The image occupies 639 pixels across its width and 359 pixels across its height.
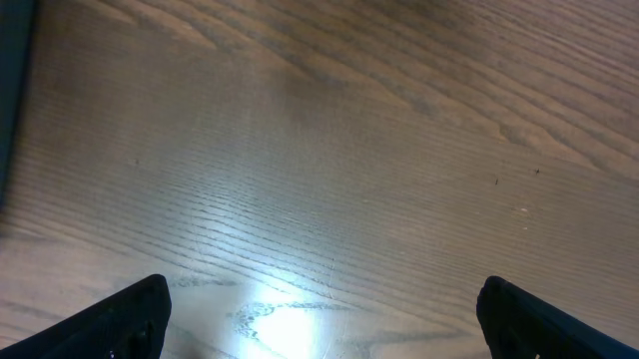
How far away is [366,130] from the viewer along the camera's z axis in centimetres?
26.6

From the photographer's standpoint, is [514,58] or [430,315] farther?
[430,315]

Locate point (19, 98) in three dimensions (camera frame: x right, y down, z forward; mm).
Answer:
(-229, -62, 242)

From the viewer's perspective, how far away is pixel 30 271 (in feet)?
0.871

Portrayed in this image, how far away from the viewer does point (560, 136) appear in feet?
0.916

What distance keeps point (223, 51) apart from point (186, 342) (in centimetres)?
25.1

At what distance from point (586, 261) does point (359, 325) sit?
222mm

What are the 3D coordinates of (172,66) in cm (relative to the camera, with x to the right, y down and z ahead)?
(-11.5, -8.7, 24.7)

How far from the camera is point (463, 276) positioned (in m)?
0.295

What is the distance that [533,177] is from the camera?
0.931 ft

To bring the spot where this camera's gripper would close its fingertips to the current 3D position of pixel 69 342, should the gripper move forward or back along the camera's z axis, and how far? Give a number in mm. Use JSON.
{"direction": "back", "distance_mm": 33}

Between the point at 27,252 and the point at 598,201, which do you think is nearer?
the point at 27,252

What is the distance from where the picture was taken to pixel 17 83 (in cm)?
23.7

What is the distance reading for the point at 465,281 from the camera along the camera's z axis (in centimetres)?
29.6

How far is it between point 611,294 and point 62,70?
1.697 feet

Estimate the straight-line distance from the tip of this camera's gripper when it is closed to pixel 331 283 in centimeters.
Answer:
20.0

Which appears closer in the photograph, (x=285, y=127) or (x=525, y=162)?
(x=285, y=127)

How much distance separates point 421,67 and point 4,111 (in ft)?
1.030

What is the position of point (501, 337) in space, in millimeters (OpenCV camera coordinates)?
(47, 41, 84)

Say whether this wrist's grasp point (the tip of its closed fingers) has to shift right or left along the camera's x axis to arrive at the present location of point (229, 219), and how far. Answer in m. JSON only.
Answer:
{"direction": "left", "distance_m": 0.077}

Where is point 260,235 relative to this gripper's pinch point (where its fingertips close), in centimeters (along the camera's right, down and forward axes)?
(-5.2, 1.3, 17.9)

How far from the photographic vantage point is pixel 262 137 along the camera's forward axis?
0.261 m

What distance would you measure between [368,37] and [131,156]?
210 millimetres

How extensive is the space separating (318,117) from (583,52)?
22.9 centimetres

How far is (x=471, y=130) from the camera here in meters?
0.273
